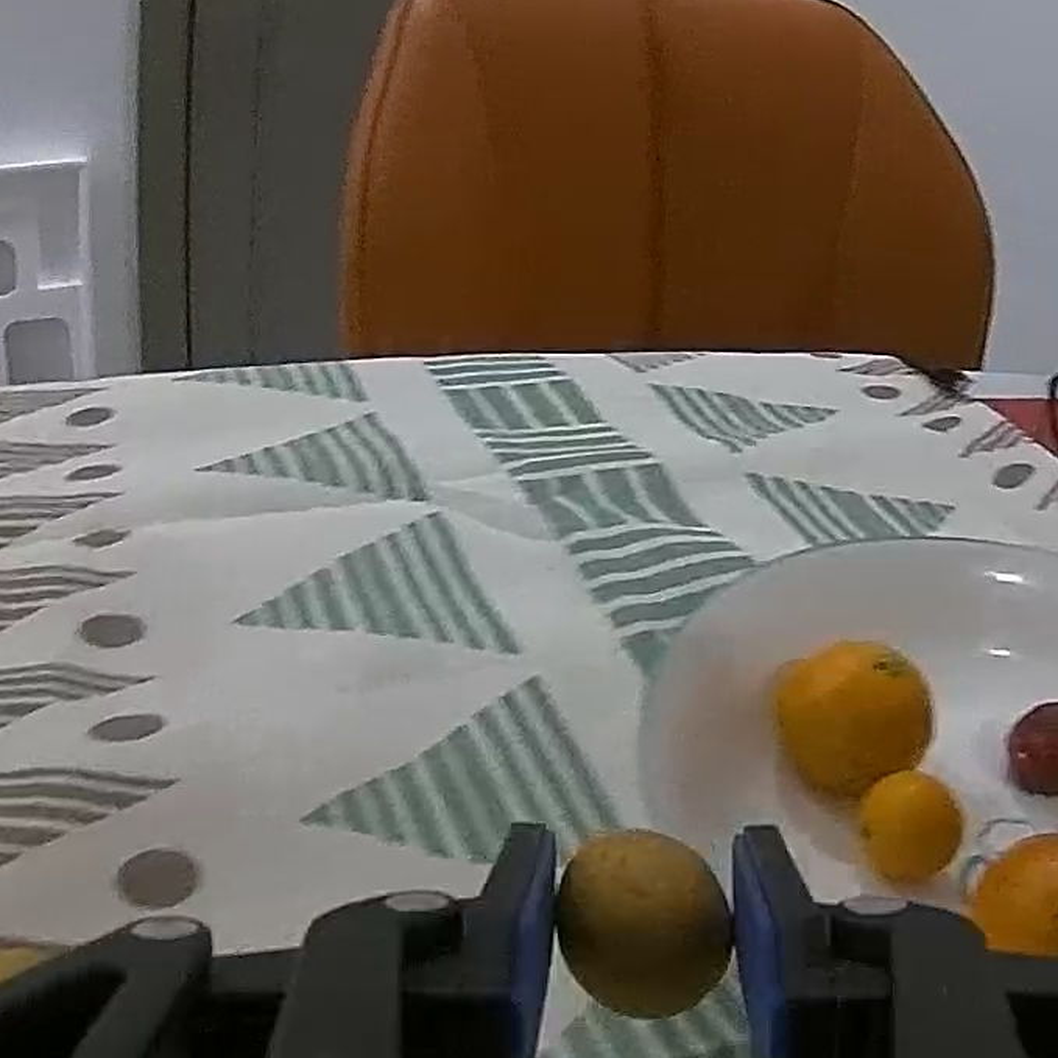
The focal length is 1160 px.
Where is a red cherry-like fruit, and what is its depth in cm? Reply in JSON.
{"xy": [1052, 753], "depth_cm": 28.7}
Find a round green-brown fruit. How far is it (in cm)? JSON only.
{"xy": [642, 923], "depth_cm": 12.8}
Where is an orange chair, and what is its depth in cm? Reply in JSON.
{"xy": [664, 162], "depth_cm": 75.4}
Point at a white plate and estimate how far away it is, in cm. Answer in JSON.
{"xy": [988, 583], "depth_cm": 32.5}
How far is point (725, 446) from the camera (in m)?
0.431
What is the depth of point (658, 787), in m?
0.232
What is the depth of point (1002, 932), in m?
0.218
